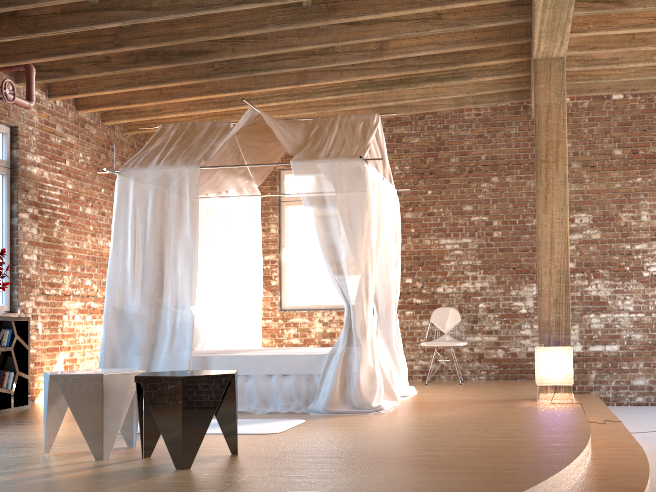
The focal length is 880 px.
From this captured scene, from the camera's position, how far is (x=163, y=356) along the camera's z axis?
7.58m

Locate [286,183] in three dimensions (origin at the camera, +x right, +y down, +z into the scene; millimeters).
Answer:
(-523, -789, 11327)

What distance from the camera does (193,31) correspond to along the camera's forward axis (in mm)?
7780

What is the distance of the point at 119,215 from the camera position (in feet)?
25.5

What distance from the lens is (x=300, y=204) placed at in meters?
11.2

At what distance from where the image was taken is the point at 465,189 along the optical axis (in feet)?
35.2

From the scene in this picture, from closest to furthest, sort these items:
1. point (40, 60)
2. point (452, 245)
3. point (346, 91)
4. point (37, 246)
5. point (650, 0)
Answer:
point (650, 0)
point (40, 60)
point (37, 246)
point (346, 91)
point (452, 245)

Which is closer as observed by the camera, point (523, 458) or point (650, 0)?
point (523, 458)

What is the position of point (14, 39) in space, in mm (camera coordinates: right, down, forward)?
(-2587, -1698, 7546)

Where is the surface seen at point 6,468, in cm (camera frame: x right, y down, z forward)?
(-172, 120, 480)

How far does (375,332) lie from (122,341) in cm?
261

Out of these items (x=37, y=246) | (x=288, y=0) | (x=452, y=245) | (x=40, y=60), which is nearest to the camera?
(x=288, y=0)

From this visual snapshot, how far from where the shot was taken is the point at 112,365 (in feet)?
25.2

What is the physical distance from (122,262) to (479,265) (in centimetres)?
461

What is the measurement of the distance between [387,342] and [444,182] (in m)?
2.84

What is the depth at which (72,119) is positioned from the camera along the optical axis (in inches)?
387

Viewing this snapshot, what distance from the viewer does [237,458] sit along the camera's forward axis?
4.94 m

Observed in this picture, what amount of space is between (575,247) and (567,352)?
320cm

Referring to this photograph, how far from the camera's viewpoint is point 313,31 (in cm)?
815

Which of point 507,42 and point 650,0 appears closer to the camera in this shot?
point 650,0

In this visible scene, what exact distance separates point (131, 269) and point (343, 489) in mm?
4232

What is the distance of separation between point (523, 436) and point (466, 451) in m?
0.73
